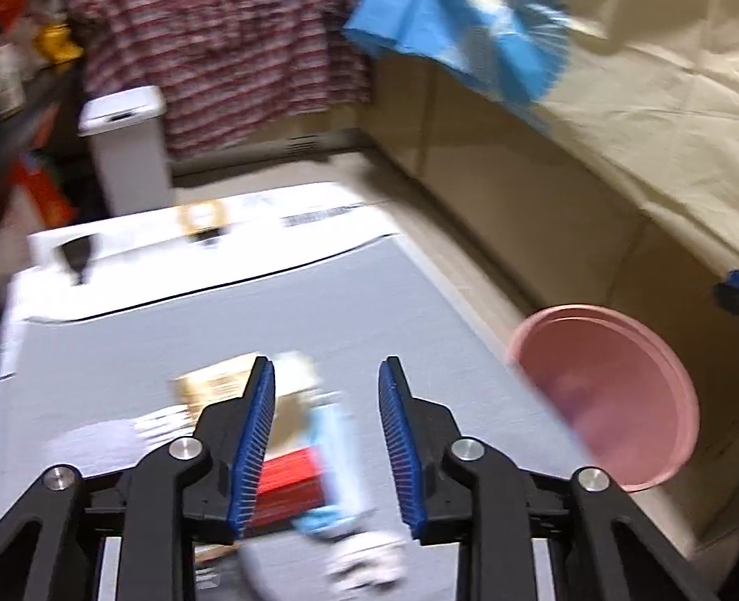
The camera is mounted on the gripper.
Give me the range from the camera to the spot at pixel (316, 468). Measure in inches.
Around 10 in.
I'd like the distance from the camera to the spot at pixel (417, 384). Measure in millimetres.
It's 354 mm away.
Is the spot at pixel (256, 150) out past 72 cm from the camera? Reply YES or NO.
YES.
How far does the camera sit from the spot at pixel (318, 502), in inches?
Its depth is about 10 in.
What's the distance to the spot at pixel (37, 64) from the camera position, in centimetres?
It's 65 cm away.
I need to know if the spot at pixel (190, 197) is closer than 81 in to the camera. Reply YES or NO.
YES.
